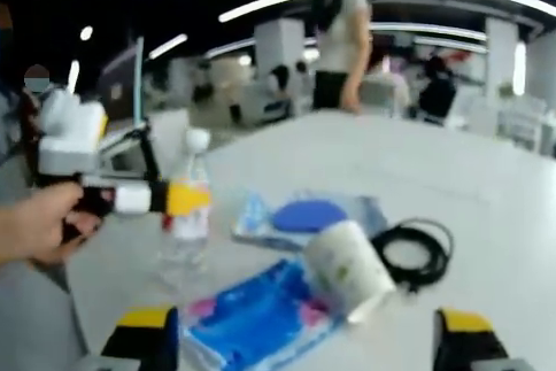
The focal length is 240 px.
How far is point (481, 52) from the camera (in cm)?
336.9
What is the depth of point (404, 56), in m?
2.55
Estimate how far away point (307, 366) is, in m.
0.18
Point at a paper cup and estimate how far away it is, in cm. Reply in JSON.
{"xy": [346, 268], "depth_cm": 20.8}
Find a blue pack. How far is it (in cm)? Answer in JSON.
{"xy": [254, 319], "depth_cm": 20.1}
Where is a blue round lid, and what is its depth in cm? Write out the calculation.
Pixel: (308, 215)
Endpoints: (272, 216), (347, 216)
Apparent size = 347 − 272 = 75 px
Actual size ≈ 11.1 cm
Depth = focal length × actual size / apparent size = 240 × 11.1 / 75 = 35.5 cm
